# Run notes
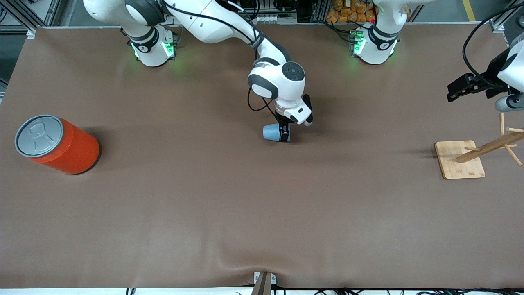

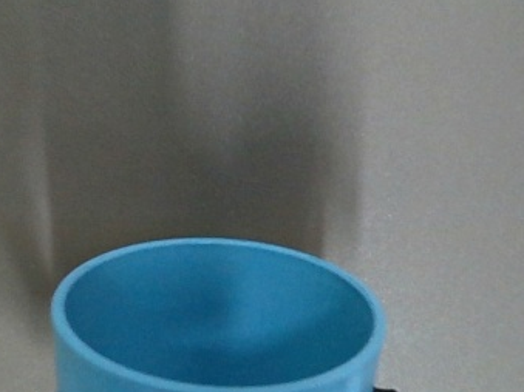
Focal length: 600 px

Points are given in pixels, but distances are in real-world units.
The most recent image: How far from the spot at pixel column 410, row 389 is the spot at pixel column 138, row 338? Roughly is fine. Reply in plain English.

About 9cm.

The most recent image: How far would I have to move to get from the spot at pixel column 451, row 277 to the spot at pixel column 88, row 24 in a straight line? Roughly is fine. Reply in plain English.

Estimated: 13cm.

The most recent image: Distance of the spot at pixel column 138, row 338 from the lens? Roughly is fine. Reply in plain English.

17cm.

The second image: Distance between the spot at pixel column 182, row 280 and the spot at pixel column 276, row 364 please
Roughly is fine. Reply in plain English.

Close to 4cm.

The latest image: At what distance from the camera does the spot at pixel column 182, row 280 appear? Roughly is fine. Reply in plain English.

About 18cm.

